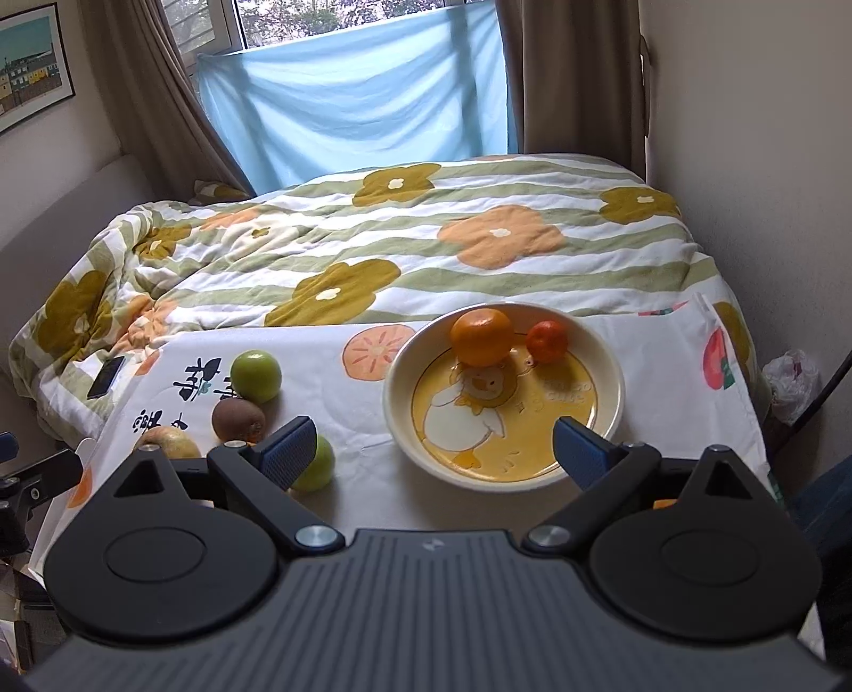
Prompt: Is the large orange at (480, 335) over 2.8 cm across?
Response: Yes

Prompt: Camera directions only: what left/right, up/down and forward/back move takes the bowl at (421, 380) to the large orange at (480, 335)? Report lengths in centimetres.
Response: right by 5.3, up by 4.3 and back by 1.8

